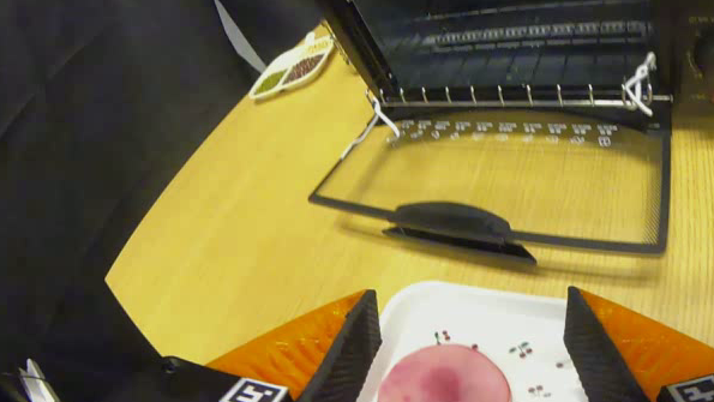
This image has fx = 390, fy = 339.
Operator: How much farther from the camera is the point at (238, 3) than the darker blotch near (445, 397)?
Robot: 0.739 m
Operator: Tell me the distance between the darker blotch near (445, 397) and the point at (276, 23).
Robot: 1.031 m
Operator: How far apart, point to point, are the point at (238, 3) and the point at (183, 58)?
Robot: 0.235 m
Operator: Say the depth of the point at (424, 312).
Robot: 0.248 m
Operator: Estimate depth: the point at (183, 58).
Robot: 0.884 m
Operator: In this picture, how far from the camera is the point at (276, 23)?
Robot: 0.943 m
